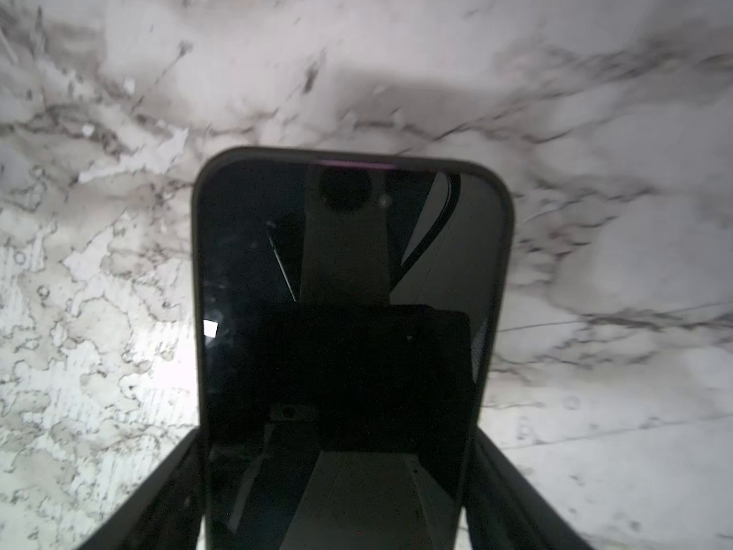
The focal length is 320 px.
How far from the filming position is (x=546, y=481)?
153 mm

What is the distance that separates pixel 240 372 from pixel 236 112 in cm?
9.2

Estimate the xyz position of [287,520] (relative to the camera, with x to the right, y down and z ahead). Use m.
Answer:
(-0.023, 0.064, 0.088)

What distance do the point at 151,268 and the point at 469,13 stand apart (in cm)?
15.5

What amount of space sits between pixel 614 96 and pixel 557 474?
0.487 ft

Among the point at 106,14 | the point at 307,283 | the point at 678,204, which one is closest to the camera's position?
the point at 307,283

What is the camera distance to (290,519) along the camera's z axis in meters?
0.09

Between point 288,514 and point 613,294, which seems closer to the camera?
point 288,514

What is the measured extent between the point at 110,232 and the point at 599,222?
0.650 ft

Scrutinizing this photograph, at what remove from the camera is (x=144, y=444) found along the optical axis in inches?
5.35

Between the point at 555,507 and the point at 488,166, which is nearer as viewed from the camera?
the point at 488,166

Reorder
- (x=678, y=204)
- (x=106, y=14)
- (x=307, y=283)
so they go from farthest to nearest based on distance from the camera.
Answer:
(x=678, y=204)
(x=106, y=14)
(x=307, y=283)

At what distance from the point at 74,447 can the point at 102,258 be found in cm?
8.4

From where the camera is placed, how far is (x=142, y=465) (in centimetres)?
13.7

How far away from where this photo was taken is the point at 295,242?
7.8 cm

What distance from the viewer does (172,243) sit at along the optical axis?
0.404 ft

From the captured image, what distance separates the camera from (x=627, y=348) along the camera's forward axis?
14.5cm

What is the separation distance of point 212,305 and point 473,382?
0.234 ft

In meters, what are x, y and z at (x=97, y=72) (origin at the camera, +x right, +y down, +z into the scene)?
(-0.104, -0.073, 0.111)

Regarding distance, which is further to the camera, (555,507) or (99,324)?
(555,507)

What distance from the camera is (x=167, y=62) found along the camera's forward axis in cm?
11.2

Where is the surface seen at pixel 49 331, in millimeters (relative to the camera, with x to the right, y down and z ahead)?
(-137, 23, 125)

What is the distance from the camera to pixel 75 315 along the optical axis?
0.408ft
